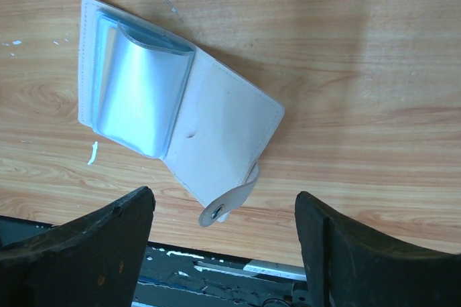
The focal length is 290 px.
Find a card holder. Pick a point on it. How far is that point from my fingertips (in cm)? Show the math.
Where the fingertips would meet: pixel (222, 194), depth ≈ 14.9 cm
Card holder: pixel (167, 102), depth ≈ 20.4 cm
Forward = object depth - fingertip depth = 20.4 - 14.9 = 5.5 cm
Right of the fingertips ≈ -4.2 cm
Down from the fingertips ≈ -5.8 cm
Distance = sqrt(forward^2 + right^2 + down^2) = sqrt(5.5^2 + (-4.2)^2 + (-5.8)^2) = 9.0 cm
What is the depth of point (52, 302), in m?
0.068
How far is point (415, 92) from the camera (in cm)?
17.4
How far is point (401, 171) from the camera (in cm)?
20.2
